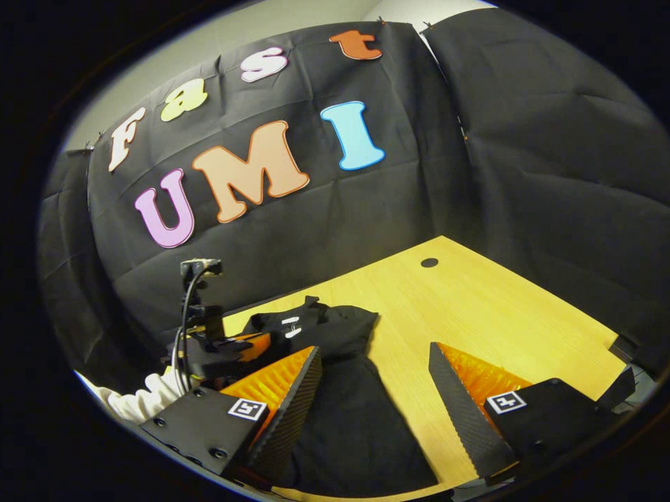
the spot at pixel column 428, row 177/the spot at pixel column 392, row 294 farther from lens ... spot at pixel column 428, row 177
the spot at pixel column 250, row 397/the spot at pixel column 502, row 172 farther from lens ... spot at pixel column 502, row 172
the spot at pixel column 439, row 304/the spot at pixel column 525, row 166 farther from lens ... spot at pixel column 525, row 166
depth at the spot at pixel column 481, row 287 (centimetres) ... 40.6
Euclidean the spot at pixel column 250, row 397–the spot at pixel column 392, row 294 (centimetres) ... 48.2
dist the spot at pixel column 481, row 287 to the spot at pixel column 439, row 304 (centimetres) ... 10.4
